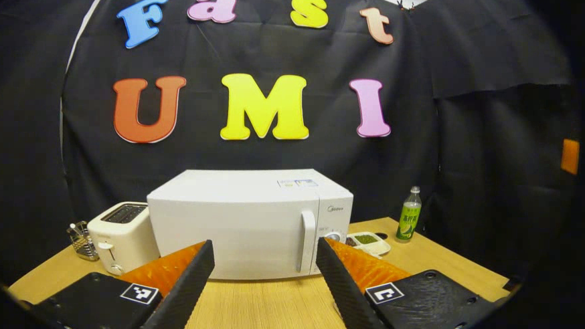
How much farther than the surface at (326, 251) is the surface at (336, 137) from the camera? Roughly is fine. ~706 mm
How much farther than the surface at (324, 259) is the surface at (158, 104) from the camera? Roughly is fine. ~512 mm
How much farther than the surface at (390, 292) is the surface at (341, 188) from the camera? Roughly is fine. ~364 mm
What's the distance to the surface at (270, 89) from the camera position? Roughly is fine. ~761 mm
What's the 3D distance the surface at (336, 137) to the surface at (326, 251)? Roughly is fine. ~746 mm
